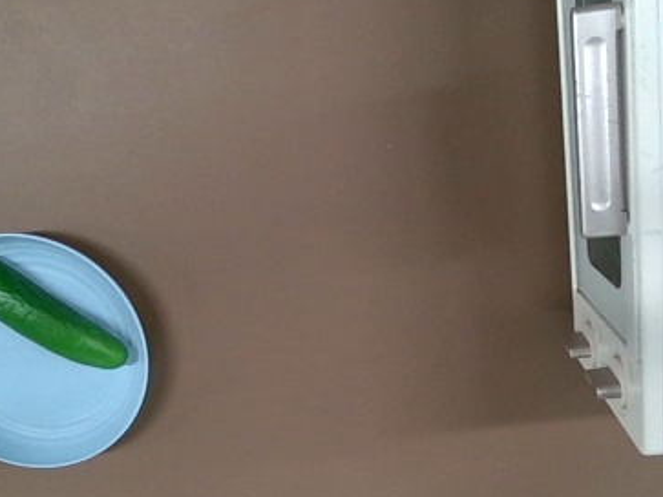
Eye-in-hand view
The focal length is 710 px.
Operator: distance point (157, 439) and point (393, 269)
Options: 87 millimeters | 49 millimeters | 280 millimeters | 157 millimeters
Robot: 280 millimeters
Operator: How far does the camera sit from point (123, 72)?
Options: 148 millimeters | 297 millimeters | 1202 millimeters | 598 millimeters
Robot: 598 millimeters
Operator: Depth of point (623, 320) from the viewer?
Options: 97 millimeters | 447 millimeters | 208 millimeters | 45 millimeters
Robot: 447 millimeters
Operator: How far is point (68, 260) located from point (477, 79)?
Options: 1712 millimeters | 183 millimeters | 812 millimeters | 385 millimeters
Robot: 385 millimeters
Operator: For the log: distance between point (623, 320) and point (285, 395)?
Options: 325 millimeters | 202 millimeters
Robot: 325 millimeters
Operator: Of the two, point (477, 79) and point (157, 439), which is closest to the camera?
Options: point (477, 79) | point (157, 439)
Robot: point (477, 79)
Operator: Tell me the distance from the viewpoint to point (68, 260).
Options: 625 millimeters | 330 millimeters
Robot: 625 millimeters
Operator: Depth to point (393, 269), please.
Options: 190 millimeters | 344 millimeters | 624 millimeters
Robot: 624 millimeters
